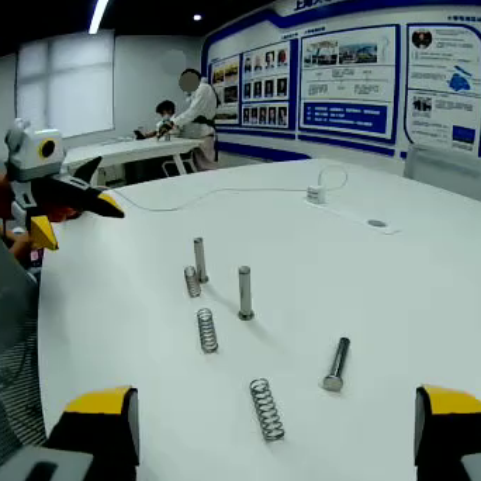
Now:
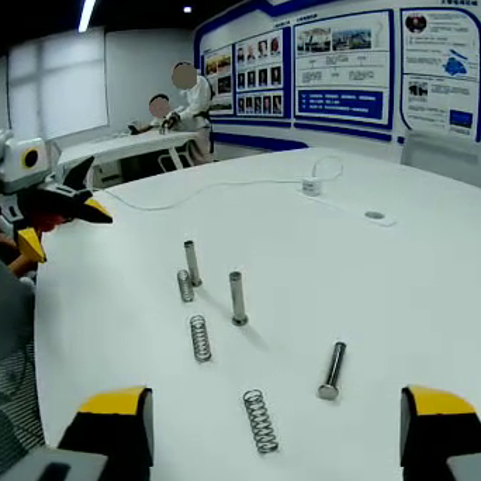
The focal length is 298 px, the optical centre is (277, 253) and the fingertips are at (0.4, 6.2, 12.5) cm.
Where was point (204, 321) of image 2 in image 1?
[211, 314]
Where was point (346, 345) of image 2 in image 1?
[350, 341]
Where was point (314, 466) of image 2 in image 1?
[318, 457]
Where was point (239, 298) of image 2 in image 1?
[247, 293]
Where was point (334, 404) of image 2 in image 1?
[338, 396]
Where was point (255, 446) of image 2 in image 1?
[261, 434]
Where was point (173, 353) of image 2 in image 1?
[179, 345]
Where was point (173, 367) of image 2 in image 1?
[178, 359]
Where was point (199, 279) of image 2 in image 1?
[205, 275]
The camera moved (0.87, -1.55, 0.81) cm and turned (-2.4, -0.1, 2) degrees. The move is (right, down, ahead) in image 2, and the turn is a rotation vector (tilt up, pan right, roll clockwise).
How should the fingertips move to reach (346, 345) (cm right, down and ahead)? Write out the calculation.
In image 1: (350, 341)
Lens distortion: small
Without the rotation = (350, 341) rotated by (2.4, 0.1, -2) degrees = (353, 325)
Disparity in y = 325 - 345 = -20 px
Pixels from centre = 325 - 253 = 72 px
Depth = (focal length * move down - pixels from centre * move ahead) / disparity = (298 * (-1.55) - 72 * 0.81) / (-20) = (-461.9 - 58.32) / (-20) = -520.22 / (-20) = 26.0 cm
Right of the camera: about 6.4 cm
Down from the camera: about 8.5 cm
From the fingertips = (right, down, depth) - fingertips = (6.4, 8.5, 26.0) - (0.4, 6.2, 12.5) = (6.0, 2.3, 13.5) cm
Between the fingers? no
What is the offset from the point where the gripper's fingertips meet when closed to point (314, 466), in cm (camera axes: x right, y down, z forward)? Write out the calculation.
In image 1: (318, 457)
Lens distortion: too large to triangulate
Depth by eye: about 16.4 cm
Right of the camera: about 2.5 cm
Down from the camera: about 14.5 cm
From the fingertips = (right, down, depth) - fingertips = (2.5, 14.5, 16.4) - (0.4, 6.2, 12.5) = (2.1, 8.3, 3.9) cm
Between the fingers? no
